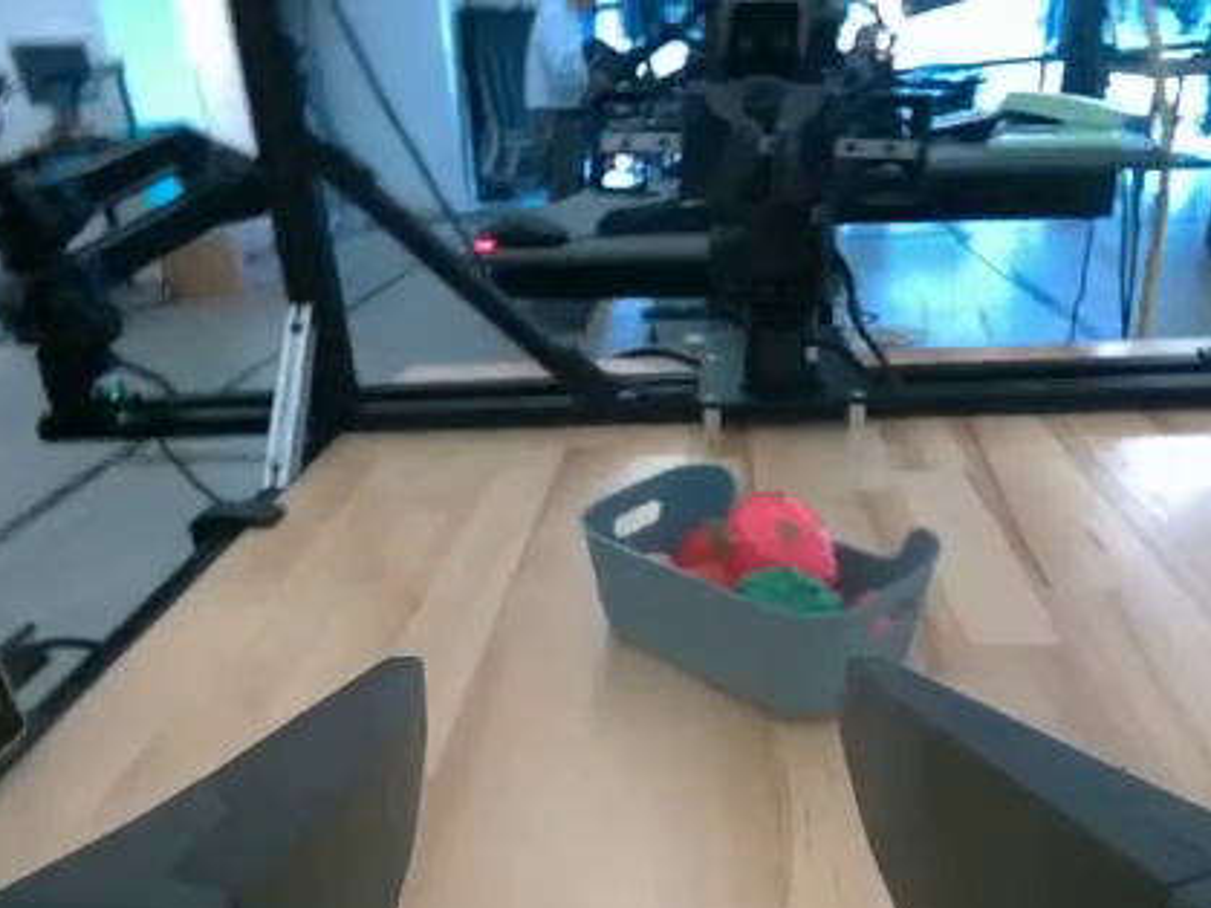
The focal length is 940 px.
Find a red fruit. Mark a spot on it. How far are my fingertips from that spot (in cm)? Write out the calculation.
Where the fingertips would meet: at (650, 686), depth ≈ 10.9 cm
Red fruit: at (776, 524), depth ≈ 42.9 cm
Ahead = object depth - fingertip depth = 42.9 - 10.9 = 32.0 cm
Right of the fingertips ≈ 8.8 cm
Down from the fingertips ≈ -1.9 cm
Straight-line distance = √(ahead² + right² + down²) = √(32.0² + 8.8² + (-1.9)²) = 33.2 cm
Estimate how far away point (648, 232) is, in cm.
108.9
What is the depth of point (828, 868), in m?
0.327
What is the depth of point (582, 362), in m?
0.736
